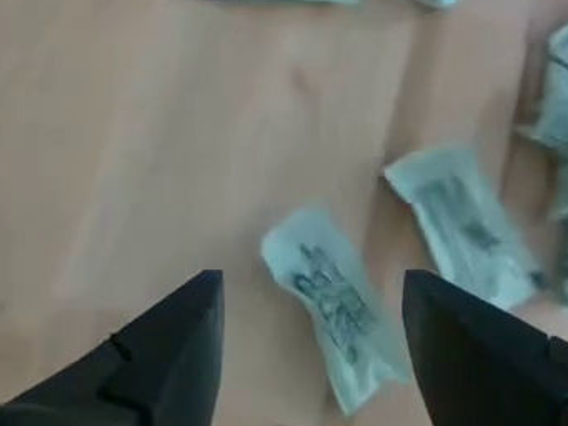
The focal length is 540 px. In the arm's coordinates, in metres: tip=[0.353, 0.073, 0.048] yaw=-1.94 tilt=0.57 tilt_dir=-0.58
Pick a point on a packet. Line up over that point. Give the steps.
Packet: at (338, 325)
Spot straight below the gripper: (282, 303)
Gap right in the image ≈ 0.016 m
Gap up in the image ≈ -0.007 m
Image right, in the arm's axes = (cos(yaw), sin(yaw)) = (cos(-1.94), sin(-1.94)) = (-0.361, -0.933)
Image up, in the arm's axes = (-sin(yaw), cos(yaw)) = (0.933, -0.361)
Move = gap right · image right + gap up · image up = 0.016 · (-0.361, -0.933) + (-0.007) · (0.933, -0.361) = (-0.012, -0.012) m
New position = tip + move = (0.353, 0.073) + (-0.012, -0.012) = (0.341, 0.061) m
Distance to move = √((-0.012)² + (-0.012)²) = 0.017 m
Lined up before the move (within 0.02 m)? 0.017 < 0.02, so yes
